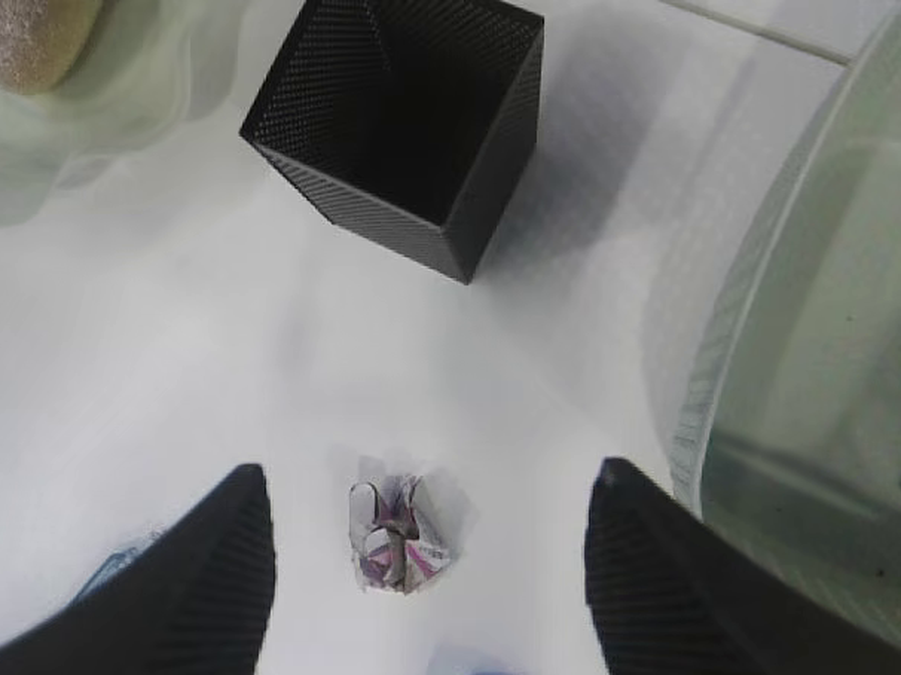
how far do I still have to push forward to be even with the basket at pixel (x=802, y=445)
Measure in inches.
5.7 in
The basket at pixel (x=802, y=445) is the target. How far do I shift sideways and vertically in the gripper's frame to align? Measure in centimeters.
right: 15.4 cm / down: 9.1 cm
